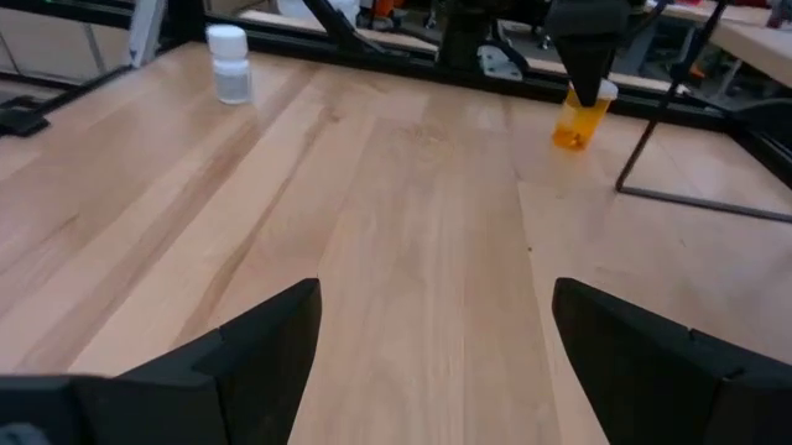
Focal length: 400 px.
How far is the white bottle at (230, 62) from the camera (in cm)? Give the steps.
True size: about 3.3 cm
Edges: (212, 66), (248, 60)
Apparent size = sqrt((248 - 212)^2 + (66 - 60)^2) = 36 px
Distance from the camera = focal length * true size / apparent size = 400 * 3.3 / 36 = 36.7 cm
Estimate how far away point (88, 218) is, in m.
0.260
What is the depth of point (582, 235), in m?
0.313
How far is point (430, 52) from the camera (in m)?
0.545
